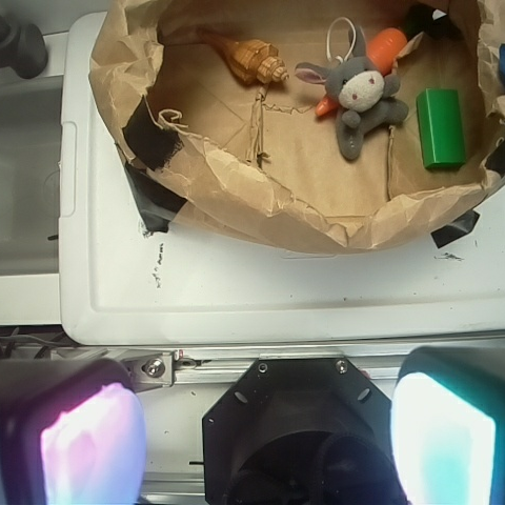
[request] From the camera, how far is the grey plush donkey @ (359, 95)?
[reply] approx. 234 mm
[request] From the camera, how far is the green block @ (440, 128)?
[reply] approx. 262 mm
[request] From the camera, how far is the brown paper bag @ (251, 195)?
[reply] approx. 160 mm
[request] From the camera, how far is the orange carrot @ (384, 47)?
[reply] approx. 258 mm
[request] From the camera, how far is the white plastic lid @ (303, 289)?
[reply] approx. 275 mm
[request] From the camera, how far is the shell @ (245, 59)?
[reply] approx. 260 mm
